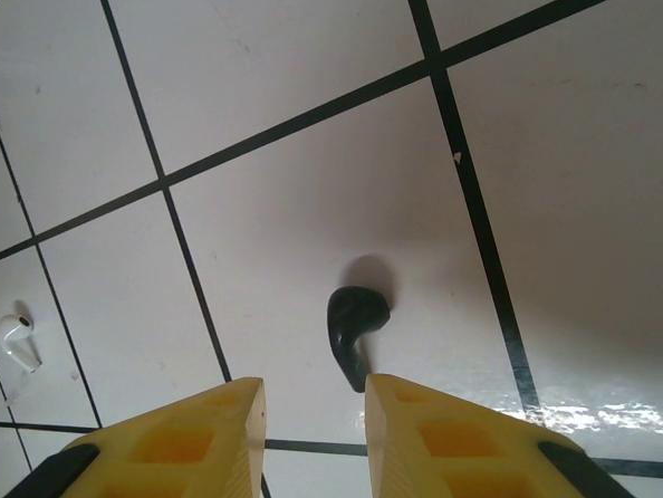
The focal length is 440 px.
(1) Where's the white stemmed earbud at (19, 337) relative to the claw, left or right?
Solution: Left
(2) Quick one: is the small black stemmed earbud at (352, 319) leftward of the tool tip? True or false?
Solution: False
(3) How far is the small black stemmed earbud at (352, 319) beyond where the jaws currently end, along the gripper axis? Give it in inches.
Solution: 1.0 in
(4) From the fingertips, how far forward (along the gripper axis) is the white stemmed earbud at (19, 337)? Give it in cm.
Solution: 11.3 cm
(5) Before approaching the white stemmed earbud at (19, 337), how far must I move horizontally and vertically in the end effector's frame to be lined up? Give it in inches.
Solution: Left by 6.0 in, down by 3.1 in
